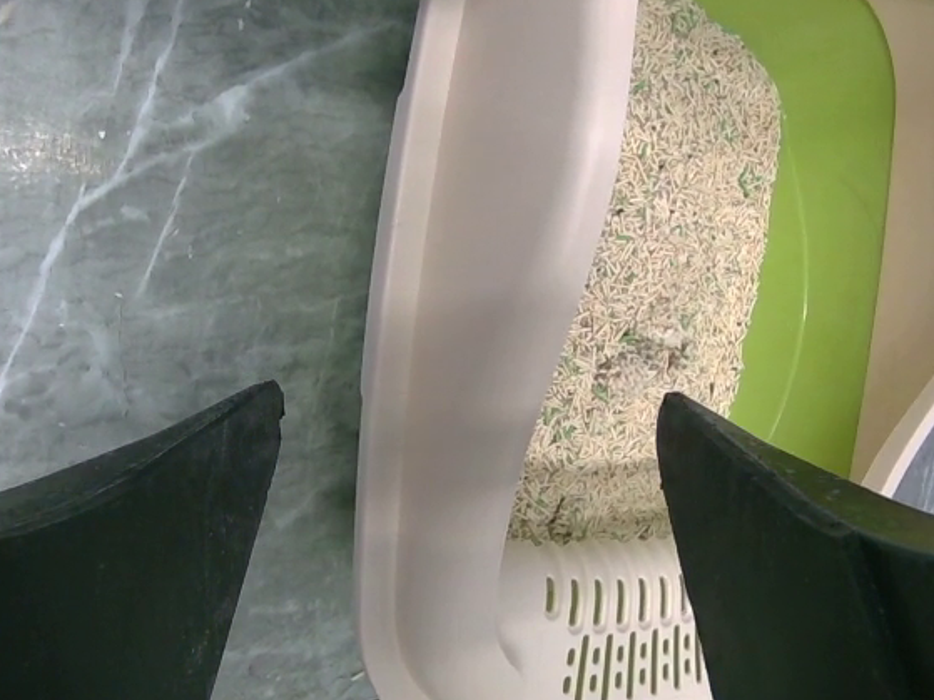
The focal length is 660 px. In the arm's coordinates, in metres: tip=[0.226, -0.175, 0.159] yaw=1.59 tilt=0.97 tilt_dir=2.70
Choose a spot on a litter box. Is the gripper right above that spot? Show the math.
Litter box: at (888, 25)
Spot straight below the gripper: (356, 368)
Error right in the picture ≈ 0.270 m
Error up in the picture ≈ 0.162 m
Picture right, in the arm's axes = (cos(yaw), sin(yaw)) = (cos(1.59), sin(1.59)) = (-0.019, 1.000)
Picture up, in the arm's axes = (-sin(yaw), cos(yaw)) = (-1.000, -0.019)
Move = error right · picture right + error up · picture up = 0.270 · (-0.019, 1.000) + 0.162 · (-1.000, -0.019) = (-0.167, 0.267) m
Goal = tip + move = (0.226, -0.175) + (-0.167, 0.267) = (0.059, 0.092) m
Length of the move = √((-0.167)² + 0.267²) = 0.315 m
Lined up (within 0.02 m)? 0.315 ≥ 0.02, so no
